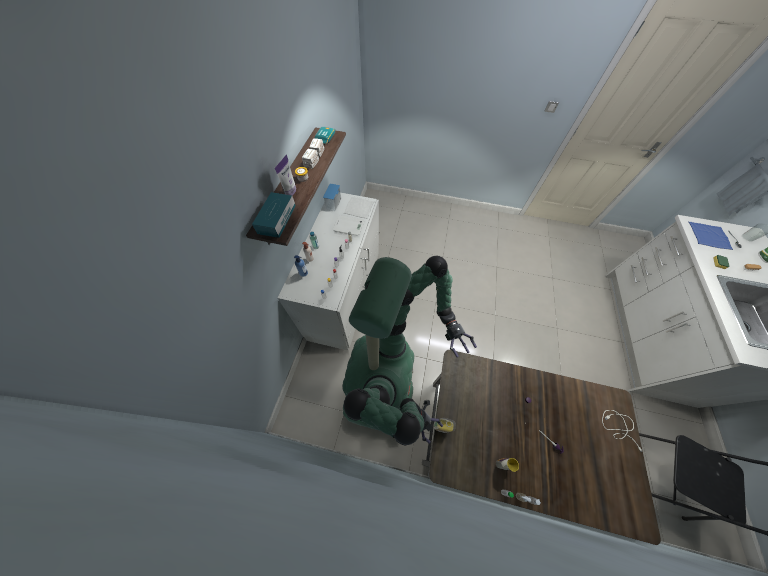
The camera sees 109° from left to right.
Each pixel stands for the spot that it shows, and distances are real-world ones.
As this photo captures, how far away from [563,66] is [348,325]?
8.844 feet

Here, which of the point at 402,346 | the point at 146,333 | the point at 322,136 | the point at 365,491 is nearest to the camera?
the point at 365,491

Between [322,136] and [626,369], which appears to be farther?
[626,369]

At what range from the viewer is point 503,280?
117.67 inches

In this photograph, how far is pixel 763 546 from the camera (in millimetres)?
1825

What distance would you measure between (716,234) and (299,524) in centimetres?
333.5

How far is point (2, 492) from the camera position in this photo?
216mm

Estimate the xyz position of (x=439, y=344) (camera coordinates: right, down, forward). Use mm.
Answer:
(526, 536, 2612)

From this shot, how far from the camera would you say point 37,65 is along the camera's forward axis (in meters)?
0.59

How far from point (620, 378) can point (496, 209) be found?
2.19 meters

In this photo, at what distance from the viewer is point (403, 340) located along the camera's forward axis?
1.37 metres

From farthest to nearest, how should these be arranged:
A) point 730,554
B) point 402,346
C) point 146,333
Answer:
point 730,554, point 402,346, point 146,333

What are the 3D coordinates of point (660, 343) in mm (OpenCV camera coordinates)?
(2226, 447, 2218)

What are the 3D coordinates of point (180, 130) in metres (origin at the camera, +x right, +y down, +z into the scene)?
(-0.694, -0.537, 0.940)

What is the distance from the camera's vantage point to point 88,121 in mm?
694

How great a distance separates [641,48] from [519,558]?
3.17 meters

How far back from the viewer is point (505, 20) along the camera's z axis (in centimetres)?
205.9

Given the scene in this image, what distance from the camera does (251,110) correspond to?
4.118ft

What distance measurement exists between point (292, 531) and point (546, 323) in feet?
9.80

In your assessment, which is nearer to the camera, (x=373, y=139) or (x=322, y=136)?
(x=322, y=136)

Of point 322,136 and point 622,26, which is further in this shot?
point 622,26

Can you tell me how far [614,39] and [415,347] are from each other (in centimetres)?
281.1

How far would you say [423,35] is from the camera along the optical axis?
2.24m
